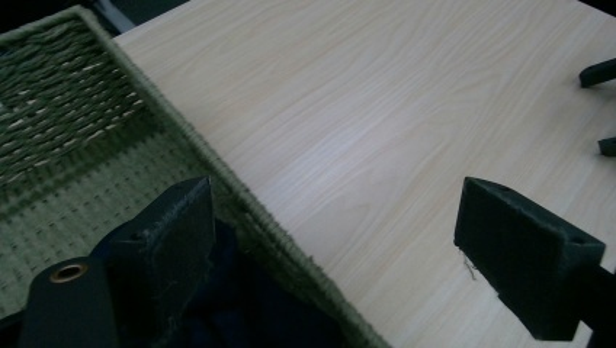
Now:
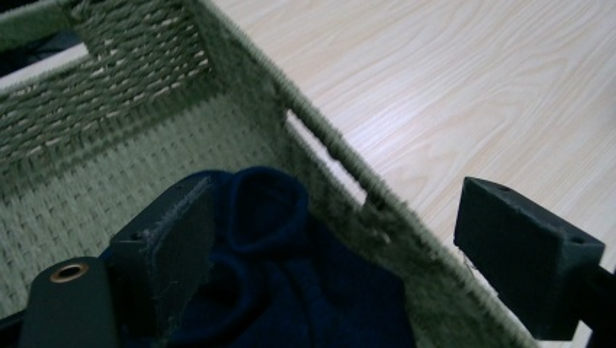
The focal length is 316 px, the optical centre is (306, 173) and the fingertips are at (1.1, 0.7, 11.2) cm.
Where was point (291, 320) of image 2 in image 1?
out of view
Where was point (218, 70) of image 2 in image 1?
[152, 110]
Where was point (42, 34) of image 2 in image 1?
out of view
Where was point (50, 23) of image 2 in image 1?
out of view
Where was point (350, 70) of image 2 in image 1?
[291, 98]
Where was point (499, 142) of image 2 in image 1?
[439, 162]
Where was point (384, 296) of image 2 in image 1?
[321, 339]
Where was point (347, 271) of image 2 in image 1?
[285, 315]
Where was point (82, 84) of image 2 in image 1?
[0, 137]
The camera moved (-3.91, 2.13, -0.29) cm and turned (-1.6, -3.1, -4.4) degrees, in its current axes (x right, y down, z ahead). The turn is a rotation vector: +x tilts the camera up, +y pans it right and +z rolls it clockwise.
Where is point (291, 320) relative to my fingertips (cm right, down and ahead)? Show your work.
In image 1: out of view, so can't triangulate
Depth by eye ≈ 19.4 cm
Right of the camera ≈ -0.9 cm
Down from the camera ≈ 9.2 cm
From the fingertips = (right, down, depth) - fingertips = (-0.9, 9.2, 19.4) - (1.1, 0.7, 11.2) = (-2.0, 8.5, 8.2) cm
Between the fingers? no
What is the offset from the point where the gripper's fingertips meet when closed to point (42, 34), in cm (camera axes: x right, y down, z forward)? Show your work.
In image 1: out of view, so can't triangulate
Depth by eye ≈ 22.8 cm
Right of the camera ≈ -19.3 cm
Down from the camera ≈ -10.2 cm
From the fingertips = (right, down, depth) - fingertips = (-19.3, -10.2, 22.8) - (1.1, 0.7, 11.2) = (-20.4, -10.9, 11.6) cm
Between the fingers? no
